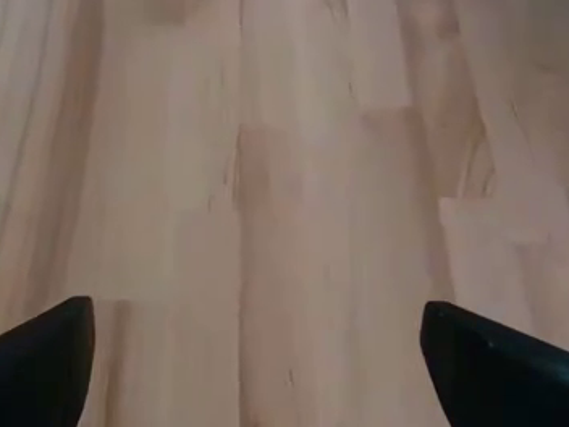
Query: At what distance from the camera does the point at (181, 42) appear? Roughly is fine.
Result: I'd estimate 17 inches.
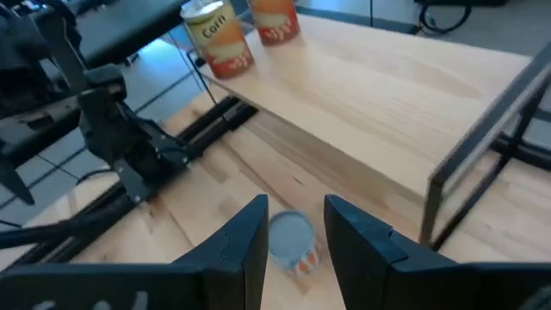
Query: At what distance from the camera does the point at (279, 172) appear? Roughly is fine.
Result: I'd estimate 18 inches.
